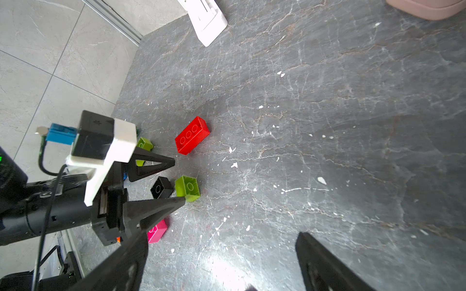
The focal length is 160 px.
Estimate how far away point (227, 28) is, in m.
0.346
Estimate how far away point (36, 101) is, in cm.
53.7
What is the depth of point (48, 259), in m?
0.573
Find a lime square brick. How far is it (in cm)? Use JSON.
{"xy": [187, 187], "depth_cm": 25.7}
